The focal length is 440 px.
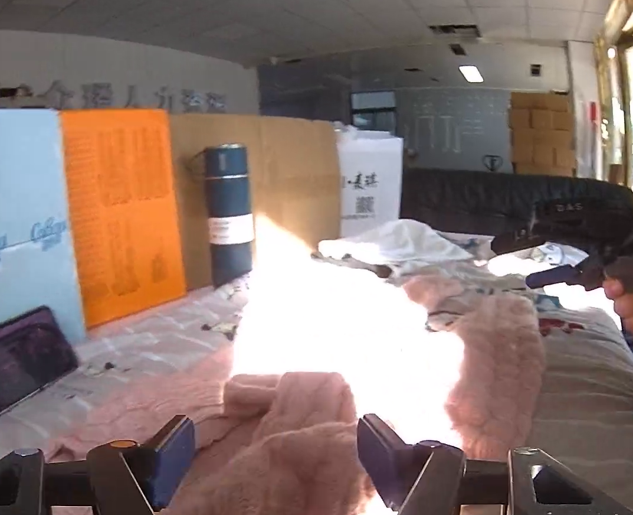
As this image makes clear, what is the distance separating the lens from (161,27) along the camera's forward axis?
4122 mm

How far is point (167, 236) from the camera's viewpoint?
1.997ft

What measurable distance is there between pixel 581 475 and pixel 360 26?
17.430ft

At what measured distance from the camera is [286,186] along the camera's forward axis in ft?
2.653

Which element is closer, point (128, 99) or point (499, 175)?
point (499, 175)

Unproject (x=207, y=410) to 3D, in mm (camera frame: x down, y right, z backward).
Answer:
(95, -68, -260)

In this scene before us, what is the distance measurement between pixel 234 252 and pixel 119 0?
381.0 cm

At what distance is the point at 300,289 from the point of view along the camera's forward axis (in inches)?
22.80

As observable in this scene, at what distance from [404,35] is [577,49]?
84.70 inches

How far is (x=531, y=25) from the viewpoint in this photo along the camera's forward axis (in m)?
4.034

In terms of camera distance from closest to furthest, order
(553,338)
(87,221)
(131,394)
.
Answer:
(131,394)
(553,338)
(87,221)

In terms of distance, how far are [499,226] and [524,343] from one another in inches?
64.11

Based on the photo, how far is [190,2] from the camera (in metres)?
3.586

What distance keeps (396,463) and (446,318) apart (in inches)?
16.68

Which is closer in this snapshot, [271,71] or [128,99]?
[128,99]

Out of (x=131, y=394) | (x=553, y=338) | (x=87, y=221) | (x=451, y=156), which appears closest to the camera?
(x=131, y=394)

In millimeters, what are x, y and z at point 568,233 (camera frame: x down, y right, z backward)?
(-25, 205, -317)

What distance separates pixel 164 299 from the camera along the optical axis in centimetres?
60.8

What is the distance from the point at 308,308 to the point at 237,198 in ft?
0.701

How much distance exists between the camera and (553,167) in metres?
3.613

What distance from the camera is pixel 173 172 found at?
0.611 metres

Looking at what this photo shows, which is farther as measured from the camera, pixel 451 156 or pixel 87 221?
pixel 451 156

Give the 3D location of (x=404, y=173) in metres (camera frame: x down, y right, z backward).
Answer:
(-0.419, 0.437, -2.140)
